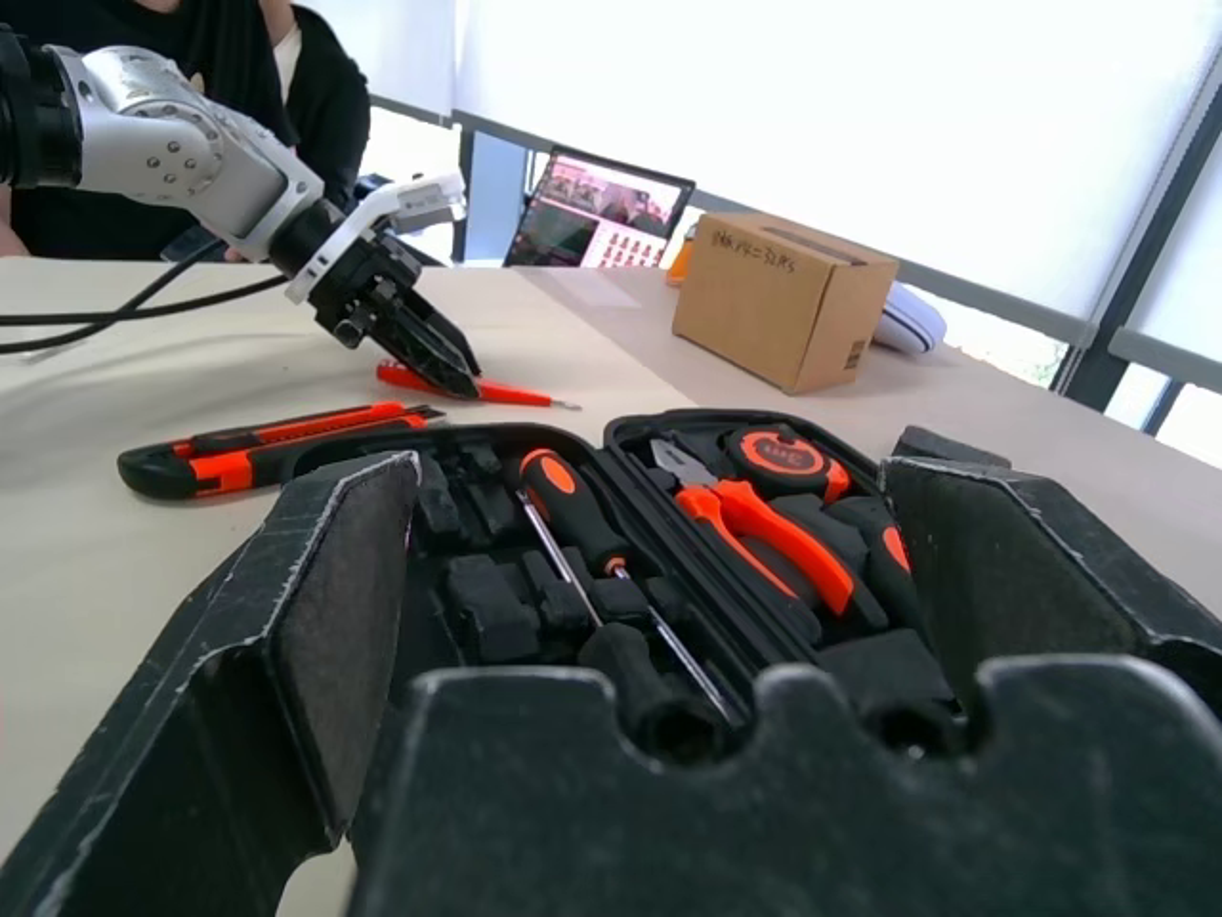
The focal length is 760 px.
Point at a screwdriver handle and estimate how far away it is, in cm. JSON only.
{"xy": [554, 486], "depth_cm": 33.7}
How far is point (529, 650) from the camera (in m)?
0.26
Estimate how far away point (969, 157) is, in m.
0.81
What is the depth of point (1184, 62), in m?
0.68
